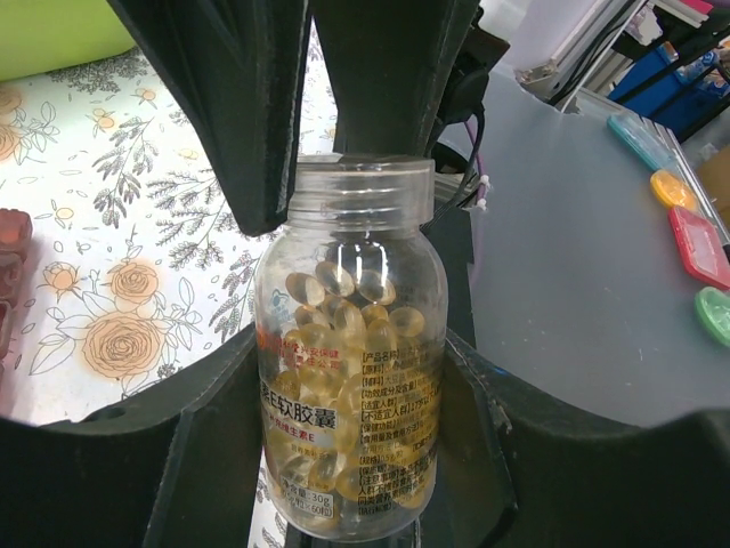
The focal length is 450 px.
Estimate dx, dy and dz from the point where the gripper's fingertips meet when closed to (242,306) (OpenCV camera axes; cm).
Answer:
(-7.3, 0.0, 14.2)

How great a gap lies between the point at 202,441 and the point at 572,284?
1.412ft

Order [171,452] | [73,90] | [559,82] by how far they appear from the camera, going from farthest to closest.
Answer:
[559,82]
[73,90]
[171,452]

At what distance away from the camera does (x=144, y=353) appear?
0.832ft

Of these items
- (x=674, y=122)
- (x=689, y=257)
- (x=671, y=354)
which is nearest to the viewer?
(x=671, y=354)

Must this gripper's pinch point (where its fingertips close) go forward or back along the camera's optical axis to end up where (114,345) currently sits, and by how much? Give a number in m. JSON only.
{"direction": "forward", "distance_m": 0.100}

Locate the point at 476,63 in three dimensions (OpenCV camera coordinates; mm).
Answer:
(88, -157, 324)

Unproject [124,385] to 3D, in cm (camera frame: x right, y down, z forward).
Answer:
(-12.5, 5.8, 24.1)

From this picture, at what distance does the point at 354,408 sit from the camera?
0.330ft

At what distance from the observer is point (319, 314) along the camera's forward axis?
9.7 cm

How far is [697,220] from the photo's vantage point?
1.906 ft

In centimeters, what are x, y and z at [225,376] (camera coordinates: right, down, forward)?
(-2.8, 2.1, 9.6)

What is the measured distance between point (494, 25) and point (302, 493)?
316mm

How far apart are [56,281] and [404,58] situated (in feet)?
0.788

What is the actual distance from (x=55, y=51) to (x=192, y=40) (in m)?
0.302

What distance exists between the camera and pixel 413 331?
102 millimetres

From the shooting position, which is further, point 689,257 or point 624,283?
point 689,257

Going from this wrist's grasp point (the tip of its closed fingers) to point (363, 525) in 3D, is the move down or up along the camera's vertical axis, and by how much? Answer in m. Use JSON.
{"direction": "down", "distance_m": 0.043}

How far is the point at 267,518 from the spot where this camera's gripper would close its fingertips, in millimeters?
143

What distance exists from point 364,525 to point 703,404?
0.451m

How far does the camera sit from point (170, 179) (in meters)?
0.323

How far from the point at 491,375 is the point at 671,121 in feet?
8.044

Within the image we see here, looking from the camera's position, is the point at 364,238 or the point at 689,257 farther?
the point at 689,257

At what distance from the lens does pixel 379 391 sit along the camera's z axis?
3.96 inches

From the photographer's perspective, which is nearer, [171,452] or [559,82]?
[171,452]

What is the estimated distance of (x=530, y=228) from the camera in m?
0.459

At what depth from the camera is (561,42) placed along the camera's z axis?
616 millimetres
